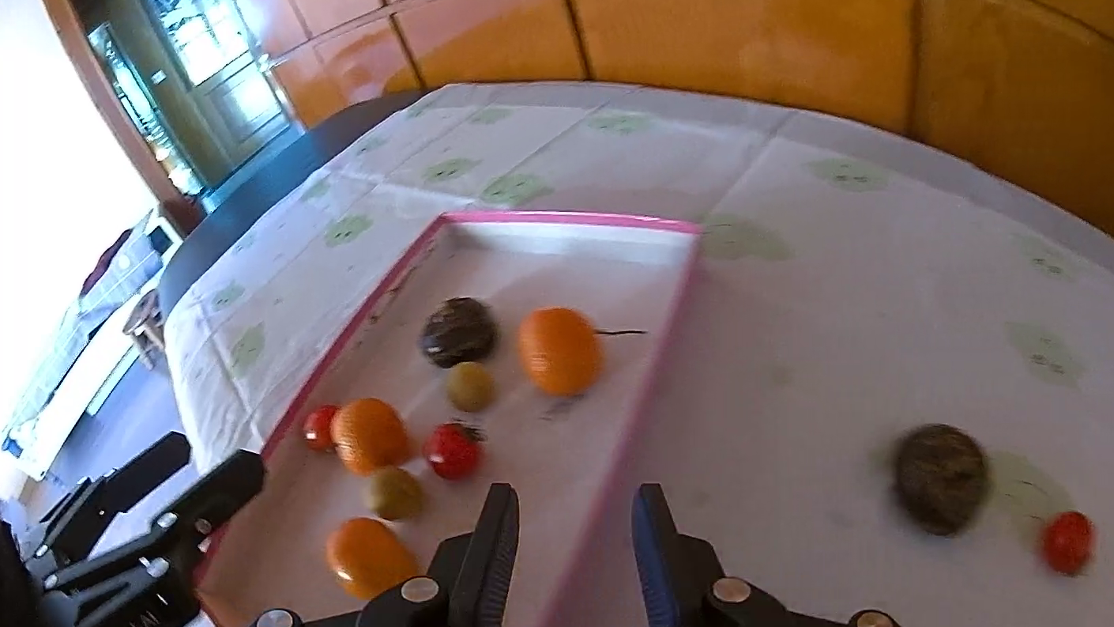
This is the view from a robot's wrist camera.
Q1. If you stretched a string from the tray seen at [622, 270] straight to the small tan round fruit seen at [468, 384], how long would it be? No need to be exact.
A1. 11 cm

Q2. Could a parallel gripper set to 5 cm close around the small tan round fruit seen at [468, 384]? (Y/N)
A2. Y

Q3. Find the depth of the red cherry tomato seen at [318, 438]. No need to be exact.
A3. 24 cm

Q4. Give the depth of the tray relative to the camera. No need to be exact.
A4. 28 cm

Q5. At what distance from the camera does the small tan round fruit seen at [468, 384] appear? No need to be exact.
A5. 23 cm

